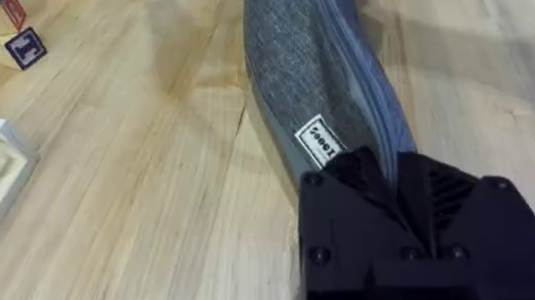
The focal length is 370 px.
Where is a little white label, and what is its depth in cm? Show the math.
Location: (320, 141)
Endpoints: (307, 150), (332, 131)
Apparent size = sqrt((332 - 307)^2 + (150 - 131)^2) = 31 px
True size: about 1.9 cm
Distance from the camera = focal length * true size / apparent size = 370 * 1.9 / 31 = 22.7 cm
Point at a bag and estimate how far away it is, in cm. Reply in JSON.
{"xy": [329, 105], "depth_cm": 22.5}
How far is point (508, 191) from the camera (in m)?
0.131
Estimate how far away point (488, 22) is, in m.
0.367
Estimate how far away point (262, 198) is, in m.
0.244
